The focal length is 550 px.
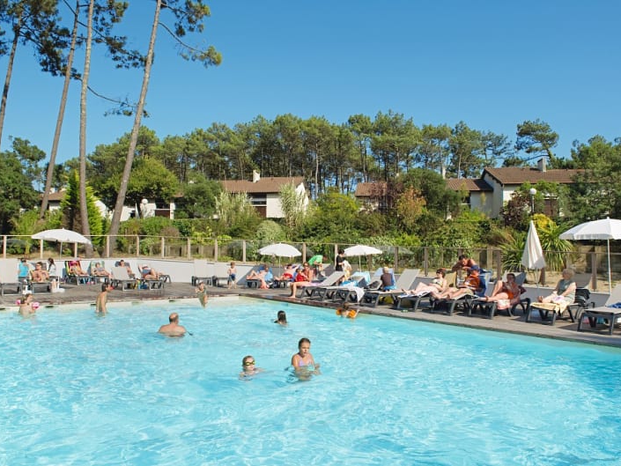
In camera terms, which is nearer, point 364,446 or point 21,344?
point 364,446

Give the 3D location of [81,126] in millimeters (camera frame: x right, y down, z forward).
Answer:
(-10239, -4766, 24666)

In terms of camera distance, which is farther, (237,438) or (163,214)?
(163,214)

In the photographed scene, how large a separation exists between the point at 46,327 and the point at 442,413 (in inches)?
346

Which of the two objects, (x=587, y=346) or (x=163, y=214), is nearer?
(x=587, y=346)

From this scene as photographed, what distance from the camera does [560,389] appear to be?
7.53m

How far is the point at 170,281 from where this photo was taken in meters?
20.4

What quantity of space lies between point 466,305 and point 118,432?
7997 mm

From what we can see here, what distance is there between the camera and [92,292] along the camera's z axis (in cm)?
1617

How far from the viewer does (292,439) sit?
20.0 ft

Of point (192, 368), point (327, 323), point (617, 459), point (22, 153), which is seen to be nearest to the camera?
point (617, 459)

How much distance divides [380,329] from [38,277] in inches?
426

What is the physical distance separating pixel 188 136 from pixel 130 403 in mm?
59101

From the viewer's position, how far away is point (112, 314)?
1346 cm

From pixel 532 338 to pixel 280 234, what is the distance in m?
18.4

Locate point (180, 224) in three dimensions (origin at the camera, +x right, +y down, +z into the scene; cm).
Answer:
(-880, -60, 3722)

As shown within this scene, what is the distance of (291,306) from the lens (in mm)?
14432

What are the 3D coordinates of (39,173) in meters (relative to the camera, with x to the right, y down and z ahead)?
(-15.20, -3.36, 30.92)

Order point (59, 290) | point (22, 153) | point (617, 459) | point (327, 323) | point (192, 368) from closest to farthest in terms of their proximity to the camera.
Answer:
point (617, 459) < point (192, 368) < point (327, 323) < point (59, 290) < point (22, 153)

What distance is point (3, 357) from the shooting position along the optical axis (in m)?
9.45

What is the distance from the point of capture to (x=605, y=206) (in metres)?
26.1

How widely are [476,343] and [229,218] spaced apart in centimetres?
2379

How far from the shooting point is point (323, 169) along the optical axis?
193 feet
